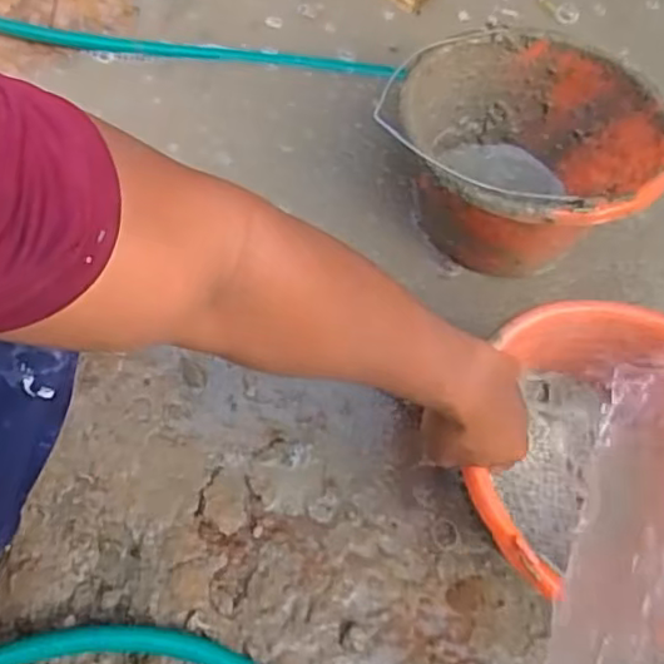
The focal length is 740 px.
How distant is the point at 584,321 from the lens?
24.91 inches

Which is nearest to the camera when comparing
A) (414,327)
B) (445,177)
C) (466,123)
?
(414,327)

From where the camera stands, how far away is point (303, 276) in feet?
1.167

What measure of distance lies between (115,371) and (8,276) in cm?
49.1

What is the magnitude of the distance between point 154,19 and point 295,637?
0.688 metres

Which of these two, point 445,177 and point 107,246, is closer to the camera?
point 107,246

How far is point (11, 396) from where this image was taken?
1.077ft

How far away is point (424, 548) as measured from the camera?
2.323 ft

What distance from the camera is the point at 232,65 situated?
2.715ft

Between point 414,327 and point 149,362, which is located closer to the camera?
point 414,327

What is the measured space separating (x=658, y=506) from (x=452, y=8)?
67.3 centimetres

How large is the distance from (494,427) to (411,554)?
0.212 meters

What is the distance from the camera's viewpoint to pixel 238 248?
1.083 feet

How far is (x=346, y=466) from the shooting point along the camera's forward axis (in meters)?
0.725

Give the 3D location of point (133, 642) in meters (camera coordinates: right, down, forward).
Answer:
(-0.157, 0.235, 0.605)

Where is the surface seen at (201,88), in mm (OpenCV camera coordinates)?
(-149, -278, 806)

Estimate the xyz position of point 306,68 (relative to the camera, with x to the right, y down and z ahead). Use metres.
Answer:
(-0.030, -0.313, 0.849)

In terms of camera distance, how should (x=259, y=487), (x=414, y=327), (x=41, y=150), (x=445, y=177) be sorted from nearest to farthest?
(x=41, y=150), (x=414, y=327), (x=445, y=177), (x=259, y=487)

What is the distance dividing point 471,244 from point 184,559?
1.294 feet

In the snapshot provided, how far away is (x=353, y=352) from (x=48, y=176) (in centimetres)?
20.2

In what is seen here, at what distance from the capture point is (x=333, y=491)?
715mm

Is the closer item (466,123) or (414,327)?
(414,327)

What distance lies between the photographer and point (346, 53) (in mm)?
851
